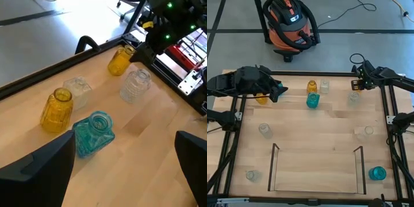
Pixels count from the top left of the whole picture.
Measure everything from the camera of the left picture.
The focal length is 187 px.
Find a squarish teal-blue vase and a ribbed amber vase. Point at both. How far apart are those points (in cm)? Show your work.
Squarish teal-blue vase: at (94, 133), depth ≈ 35.5 cm
Ribbed amber vase: at (57, 109), depth ≈ 37.9 cm
Offset across the image ≈ 8.8 cm
Depth offset = 37.9 - 35.5 = 2.4 cm
Distance = √(offset across the image² + depth offset²) = √(8.8² + 2.4²) = 9.1 cm
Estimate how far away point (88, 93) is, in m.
0.47
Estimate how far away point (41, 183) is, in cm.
6.4
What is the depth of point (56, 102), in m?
0.37
